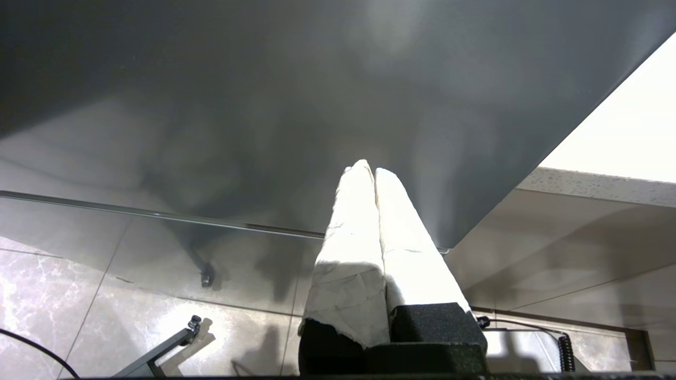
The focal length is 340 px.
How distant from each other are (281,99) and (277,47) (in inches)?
0.76

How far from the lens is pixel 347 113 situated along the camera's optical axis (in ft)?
0.395

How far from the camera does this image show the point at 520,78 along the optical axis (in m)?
0.098

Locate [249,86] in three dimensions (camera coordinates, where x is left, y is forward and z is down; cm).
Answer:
(3.0, 11.5, -3.7)

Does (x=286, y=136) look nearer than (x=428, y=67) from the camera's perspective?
No

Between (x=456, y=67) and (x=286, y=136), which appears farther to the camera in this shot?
(x=286, y=136)

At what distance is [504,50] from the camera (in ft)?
0.298

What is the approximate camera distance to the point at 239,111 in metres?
0.127

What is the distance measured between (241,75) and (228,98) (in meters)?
0.014

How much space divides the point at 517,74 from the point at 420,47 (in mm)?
29

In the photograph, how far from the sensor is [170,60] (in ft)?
0.375

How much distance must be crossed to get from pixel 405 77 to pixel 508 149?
5.1 cm

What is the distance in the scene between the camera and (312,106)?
120 mm

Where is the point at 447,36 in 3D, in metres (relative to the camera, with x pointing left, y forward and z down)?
(-0.028, 0.090, -0.042)

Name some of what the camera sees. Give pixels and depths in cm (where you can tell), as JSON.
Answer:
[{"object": "tiled floor", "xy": [64, 295]}, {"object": "dark cabinet panel", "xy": [211, 95], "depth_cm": 12.2}]

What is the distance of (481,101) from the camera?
0.107 meters

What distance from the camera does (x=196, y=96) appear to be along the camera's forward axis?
0.123 m
